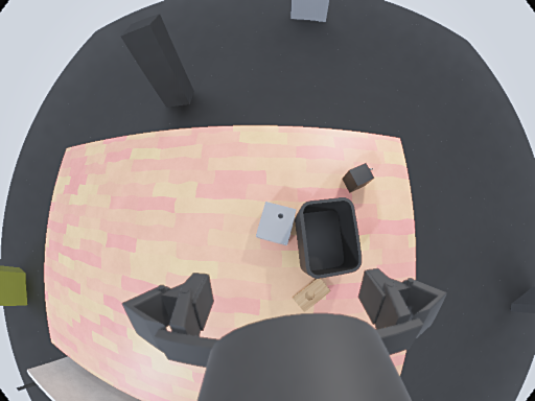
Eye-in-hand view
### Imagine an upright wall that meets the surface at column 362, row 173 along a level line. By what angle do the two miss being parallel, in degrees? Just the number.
90

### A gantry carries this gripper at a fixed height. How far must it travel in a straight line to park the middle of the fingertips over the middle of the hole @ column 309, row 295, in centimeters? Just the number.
8.8

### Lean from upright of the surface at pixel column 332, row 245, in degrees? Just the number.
90

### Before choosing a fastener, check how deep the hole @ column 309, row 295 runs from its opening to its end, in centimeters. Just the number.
0.6

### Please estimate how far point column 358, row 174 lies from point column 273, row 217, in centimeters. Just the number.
19.5

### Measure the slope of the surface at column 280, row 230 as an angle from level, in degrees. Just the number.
0

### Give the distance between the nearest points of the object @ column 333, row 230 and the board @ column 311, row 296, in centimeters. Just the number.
0.7

